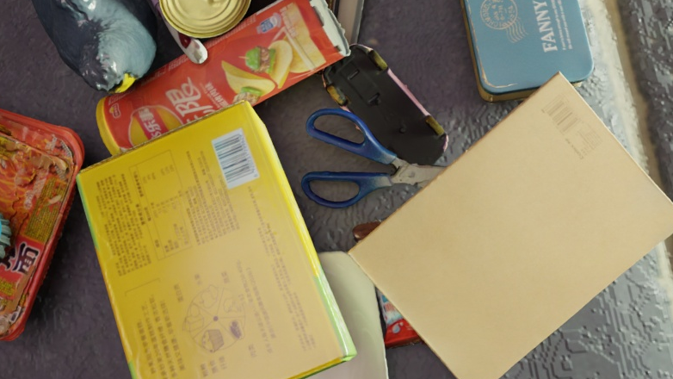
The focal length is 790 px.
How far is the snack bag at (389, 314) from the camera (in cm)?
63.1
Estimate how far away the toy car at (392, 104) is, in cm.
66.4
